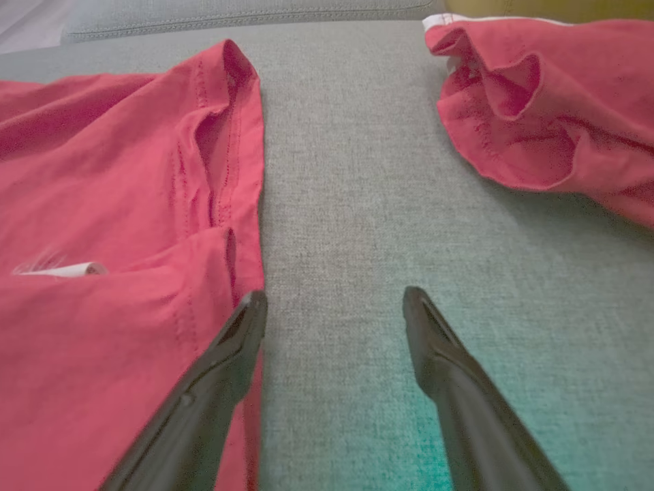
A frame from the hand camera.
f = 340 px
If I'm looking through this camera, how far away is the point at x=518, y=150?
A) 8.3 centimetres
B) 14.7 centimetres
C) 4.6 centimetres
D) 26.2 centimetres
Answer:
B
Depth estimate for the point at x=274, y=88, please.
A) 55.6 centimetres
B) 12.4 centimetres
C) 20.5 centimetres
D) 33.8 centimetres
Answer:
C
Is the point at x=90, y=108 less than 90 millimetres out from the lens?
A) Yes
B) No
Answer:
B
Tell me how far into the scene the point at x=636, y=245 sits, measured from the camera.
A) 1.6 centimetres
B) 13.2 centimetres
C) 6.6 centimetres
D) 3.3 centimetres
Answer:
B
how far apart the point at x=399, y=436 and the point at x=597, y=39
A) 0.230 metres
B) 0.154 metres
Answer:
B
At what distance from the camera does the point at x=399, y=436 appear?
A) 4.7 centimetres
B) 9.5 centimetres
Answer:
B
